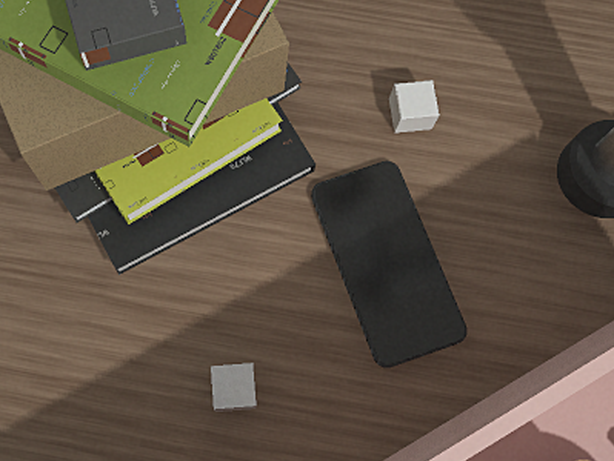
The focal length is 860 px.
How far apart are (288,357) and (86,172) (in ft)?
0.642

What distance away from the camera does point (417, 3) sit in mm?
711

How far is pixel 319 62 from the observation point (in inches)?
27.18

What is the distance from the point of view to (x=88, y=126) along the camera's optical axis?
53.2 centimetres

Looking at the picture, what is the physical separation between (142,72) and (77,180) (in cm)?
13.4

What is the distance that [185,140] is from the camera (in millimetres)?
523

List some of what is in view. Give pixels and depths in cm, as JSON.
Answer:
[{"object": "book", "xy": [140, 85], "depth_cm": 51.7}, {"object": "block", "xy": [413, 106], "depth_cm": 65.3}, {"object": "phone", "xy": [388, 265], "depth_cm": 64.1}]

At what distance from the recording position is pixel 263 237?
25.51 inches

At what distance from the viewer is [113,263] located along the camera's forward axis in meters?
0.617

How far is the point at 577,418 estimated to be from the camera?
2.054 feet

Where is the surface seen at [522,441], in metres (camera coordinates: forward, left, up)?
(0.619, -0.150, -0.148)

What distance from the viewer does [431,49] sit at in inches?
27.56

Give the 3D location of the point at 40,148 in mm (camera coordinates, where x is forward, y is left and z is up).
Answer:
(529, 167, 52)
